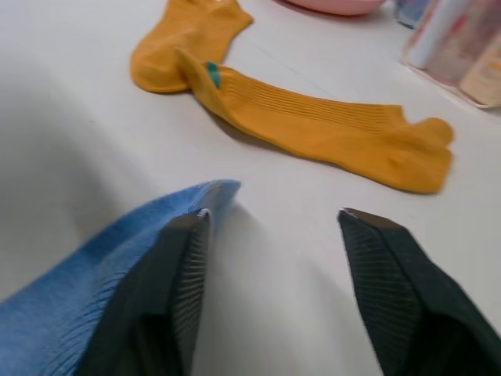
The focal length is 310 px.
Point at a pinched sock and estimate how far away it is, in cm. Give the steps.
Location: (369, 140)
Opposite edges: (186, 78), (449, 164)
Size in the image = sqrt((449 - 186)**2 + (164 - 78)**2) = 277 px
Real size ~ 19.9 cm
Depth = focal length * real size / size in the image = 310 * 19.9 / 277 = 22.3 cm
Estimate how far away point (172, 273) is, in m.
0.065
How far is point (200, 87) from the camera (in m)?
0.215
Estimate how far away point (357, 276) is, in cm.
9.3
